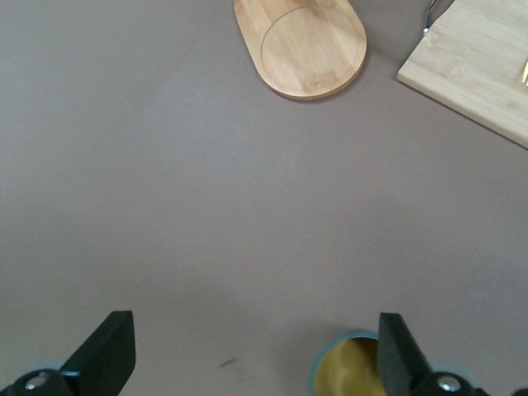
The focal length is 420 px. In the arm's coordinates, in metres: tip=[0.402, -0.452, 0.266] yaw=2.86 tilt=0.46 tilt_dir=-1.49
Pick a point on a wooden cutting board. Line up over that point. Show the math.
Wooden cutting board: at (469, 59)
Going straight down, the gripper lands at: (324, 331)
Error right in the image ≈ 0.177 m
Error up in the image ≈ 0.276 m
Image right, in the arm's axes = (cos(yaw), sin(yaw)) = (cos(2.86), sin(2.86)) = (-0.961, 0.278)
Image up, in the arm's axes = (-sin(yaw), cos(yaw)) = (-0.278, -0.961)
Move = error right * image right + error up * image up = 0.177 * (-0.961, 0.278) + 0.276 * (-0.278, -0.961) = (-0.247, -0.216) m
New position = tip + move = (0.402, -0.452) + (-0.247, -0.216) = (0.155, -0.668) m
Distance to move = sqrt((-0.247)^2 + (-0.216)^2) = 0.328 m
Lined up before the move (within 0.02 m)? 0.328 >= 0.02, so no
